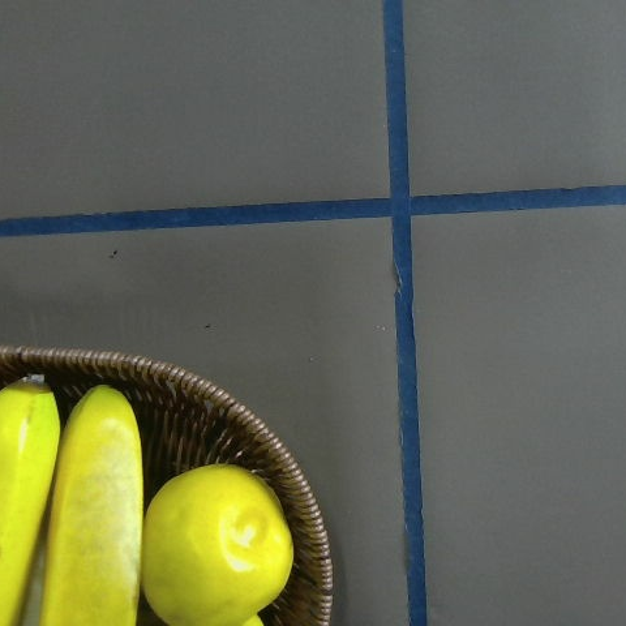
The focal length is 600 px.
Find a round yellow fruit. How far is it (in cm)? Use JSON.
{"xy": [217, 541], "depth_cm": 27.0}
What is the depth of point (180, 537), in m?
0.27
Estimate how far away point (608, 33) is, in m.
0.31
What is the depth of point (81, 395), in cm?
32.6
